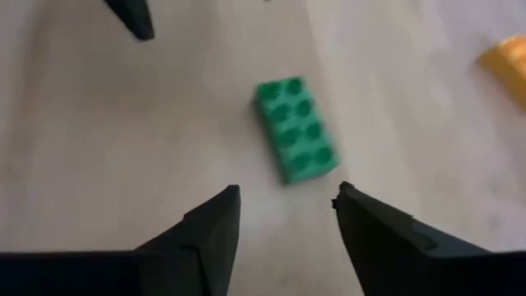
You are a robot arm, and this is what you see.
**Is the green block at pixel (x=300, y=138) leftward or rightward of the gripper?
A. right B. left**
A

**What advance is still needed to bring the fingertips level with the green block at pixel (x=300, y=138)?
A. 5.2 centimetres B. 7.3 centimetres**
A

